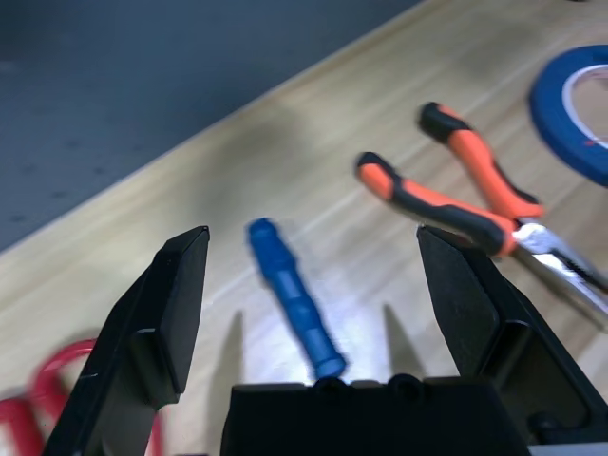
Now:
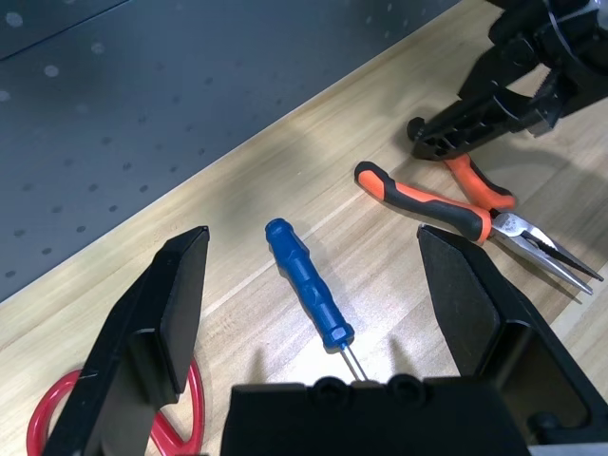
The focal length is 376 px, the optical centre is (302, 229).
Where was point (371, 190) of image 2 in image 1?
[375, 188]
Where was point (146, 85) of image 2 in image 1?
[94, 42]
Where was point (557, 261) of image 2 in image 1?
[588, 286]
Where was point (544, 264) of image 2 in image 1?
[571, 288]
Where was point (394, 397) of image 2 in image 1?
on the gripper
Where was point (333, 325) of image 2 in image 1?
[324, 356]
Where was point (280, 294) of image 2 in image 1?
[261, 309]
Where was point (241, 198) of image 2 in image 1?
[219, 187]
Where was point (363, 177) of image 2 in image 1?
[365, 171]
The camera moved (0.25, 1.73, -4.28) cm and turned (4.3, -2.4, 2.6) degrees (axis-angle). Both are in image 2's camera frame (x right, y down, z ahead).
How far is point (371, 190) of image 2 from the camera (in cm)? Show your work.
Same point in image 1: (375, 188)
Lens distortion: small
With the camera's turn undone = (375, 188) rotated by (-4.3, 2.4, -2.6) degrees = (390, 212)
Disparity in y = 212 − 190 = 22 px
Pixels from centre = 212 − 229 = -17 px
Depth = (focal length × move down − pixels from centre × move ahead) / disparity = (376 × 1.73 − (-17) × (-4.28)) / 22 = (650.48 − 72.76) / 22 = 577.72 / 22 = 26.3 cm
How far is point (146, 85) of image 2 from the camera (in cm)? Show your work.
Same point in image 1: (94, 42)
Lens distortion: small
With the camera's turn undone = (94, 42) rotated by (-4.3, 2.4, -2.6) degrees = (113, 88)
Disparity in x = 113 − 146 = -33 px
Pixels from centre = 113 − 302 = -189 px
Depth = (focal length × move right − pixels from centre × move ahead) / disparity = (376 × 0.25 − (-189) × (-4.28)) / (-33) = (94 − 808.92) / (-33) = -714.92 / (-33) = 21.7 cm
